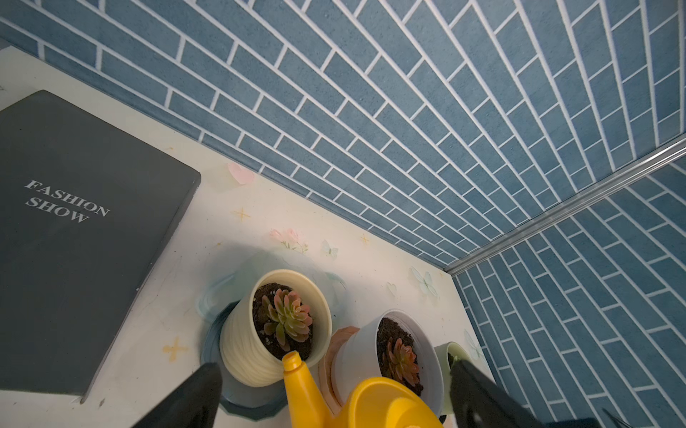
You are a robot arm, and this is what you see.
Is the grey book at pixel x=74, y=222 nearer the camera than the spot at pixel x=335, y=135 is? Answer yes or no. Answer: Yes
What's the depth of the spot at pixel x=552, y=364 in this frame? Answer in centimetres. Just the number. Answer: 65.1
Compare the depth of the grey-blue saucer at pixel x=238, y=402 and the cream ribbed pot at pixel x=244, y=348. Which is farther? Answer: grey-blue saucer
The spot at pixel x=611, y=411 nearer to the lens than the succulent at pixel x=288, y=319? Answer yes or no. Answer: No
